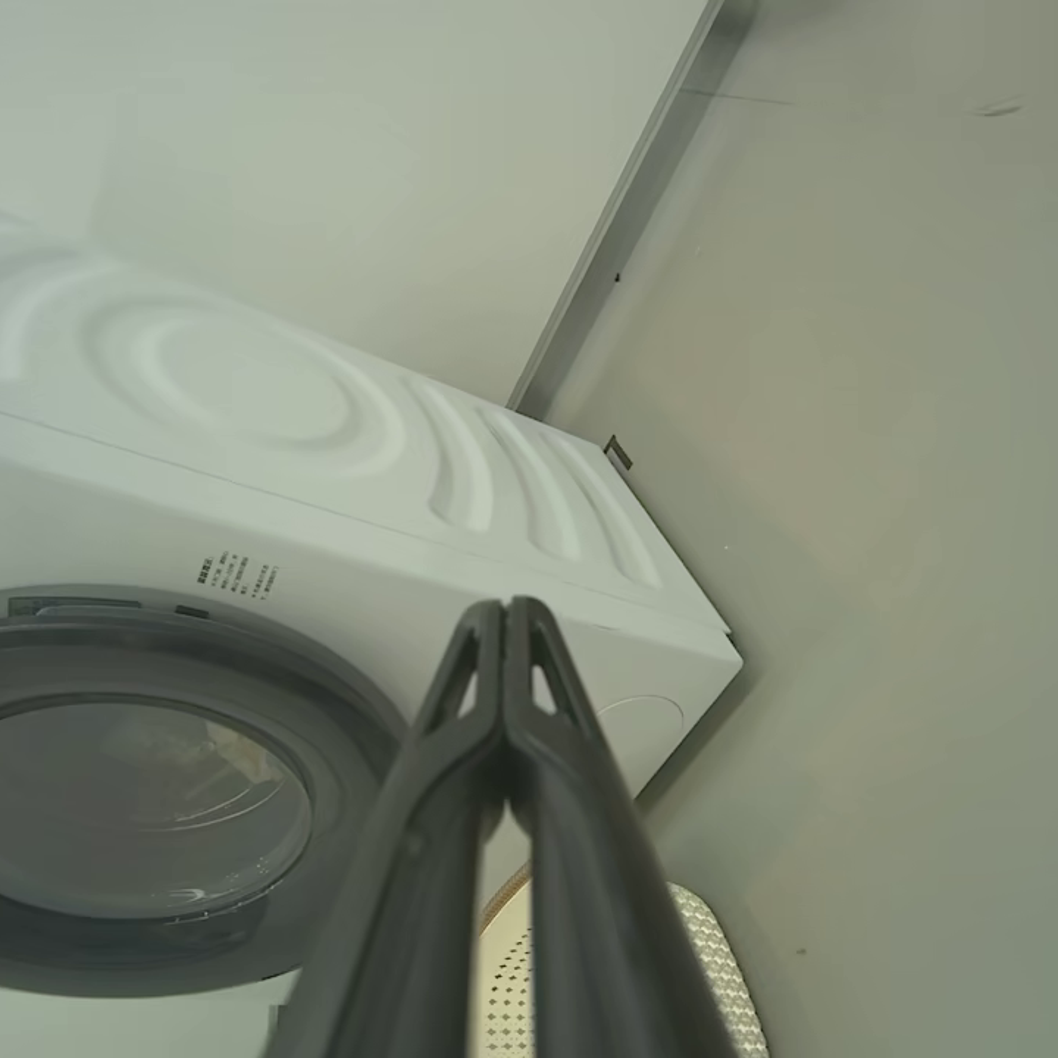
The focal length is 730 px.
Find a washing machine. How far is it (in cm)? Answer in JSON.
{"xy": [47, 541], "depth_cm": 42.4}
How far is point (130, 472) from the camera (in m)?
0.430
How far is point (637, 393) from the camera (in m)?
1.007
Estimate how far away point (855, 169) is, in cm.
74.1
